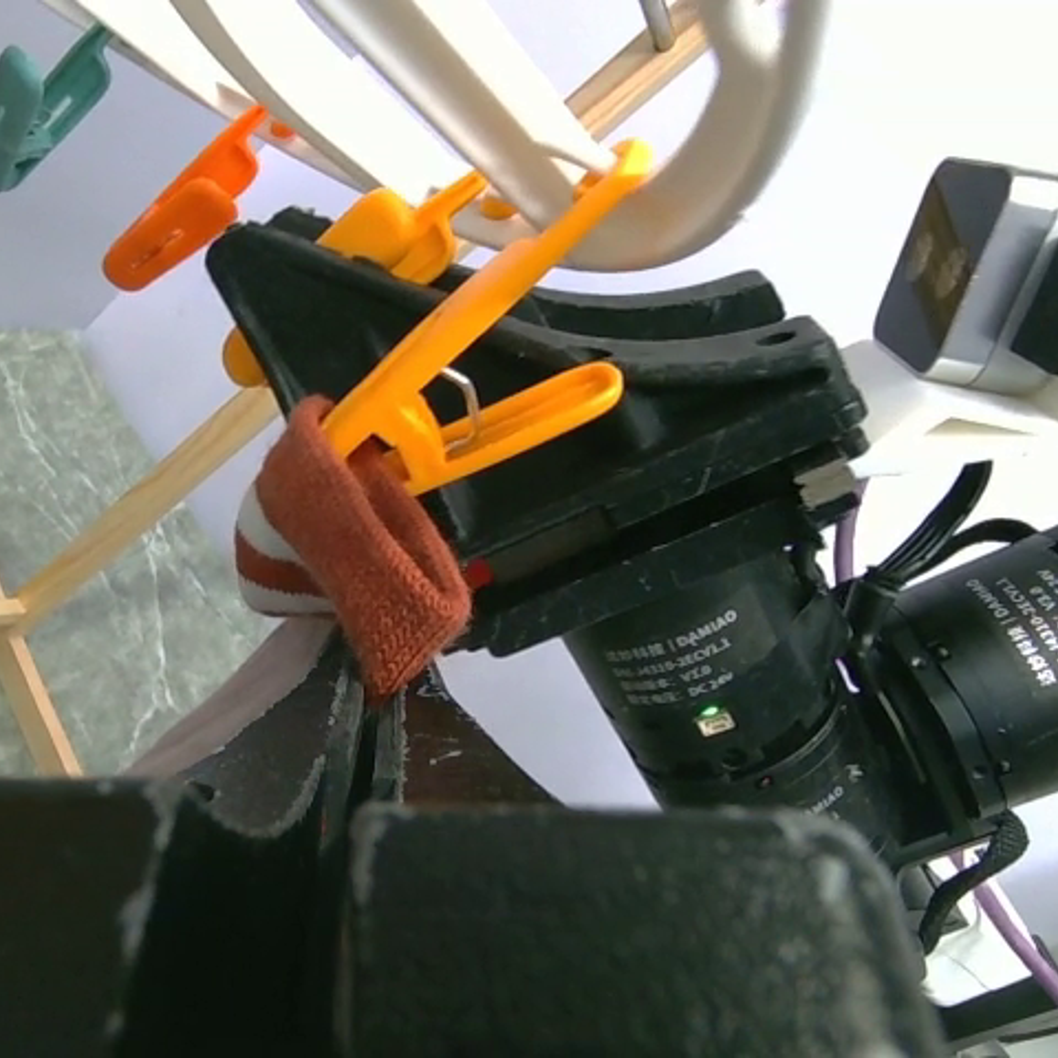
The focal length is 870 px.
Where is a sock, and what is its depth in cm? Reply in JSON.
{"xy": [338, 541], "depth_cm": 13.2}
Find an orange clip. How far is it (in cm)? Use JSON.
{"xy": [166, 225], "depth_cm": 18.5}
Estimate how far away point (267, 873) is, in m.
0.044
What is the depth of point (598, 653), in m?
0.192
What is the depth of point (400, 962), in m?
0.030
